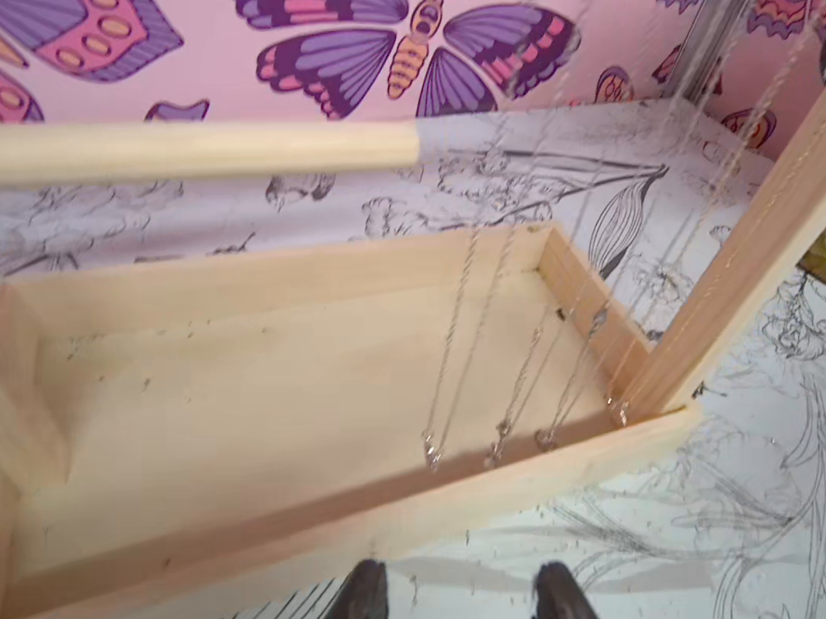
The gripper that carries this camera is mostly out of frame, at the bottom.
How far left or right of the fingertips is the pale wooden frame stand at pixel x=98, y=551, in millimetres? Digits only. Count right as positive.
-138
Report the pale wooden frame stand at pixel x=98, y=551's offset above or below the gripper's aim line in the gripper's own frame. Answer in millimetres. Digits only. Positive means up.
-82
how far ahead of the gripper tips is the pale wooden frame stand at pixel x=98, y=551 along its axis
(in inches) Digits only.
2.9
